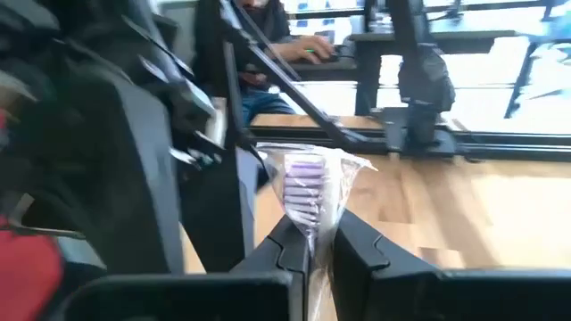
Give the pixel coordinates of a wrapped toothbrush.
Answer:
(308, 182)

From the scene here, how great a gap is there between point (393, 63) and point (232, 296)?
3.048ft

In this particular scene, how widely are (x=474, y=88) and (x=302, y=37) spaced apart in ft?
7.344

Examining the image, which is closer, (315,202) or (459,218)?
(315,202)

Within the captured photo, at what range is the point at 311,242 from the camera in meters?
0.080

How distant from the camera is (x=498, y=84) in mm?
2386

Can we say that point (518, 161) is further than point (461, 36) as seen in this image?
No

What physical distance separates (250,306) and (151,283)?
12 mm

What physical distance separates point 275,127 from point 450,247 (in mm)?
397

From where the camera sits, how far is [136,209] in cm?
9.5

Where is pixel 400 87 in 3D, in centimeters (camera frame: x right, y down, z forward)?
(18.4, -12.2, 48.6)

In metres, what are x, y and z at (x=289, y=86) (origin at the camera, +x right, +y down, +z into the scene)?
(-0.002, -0.127, 0.501)

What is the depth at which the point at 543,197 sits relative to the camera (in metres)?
0.400

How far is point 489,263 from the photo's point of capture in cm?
31.4

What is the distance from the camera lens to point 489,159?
49.1 centimetres

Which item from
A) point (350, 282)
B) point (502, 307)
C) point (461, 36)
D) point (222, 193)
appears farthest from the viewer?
point (461, 36)

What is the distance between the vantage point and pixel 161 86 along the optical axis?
0.435 feet

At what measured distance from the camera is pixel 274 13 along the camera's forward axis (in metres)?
1.209
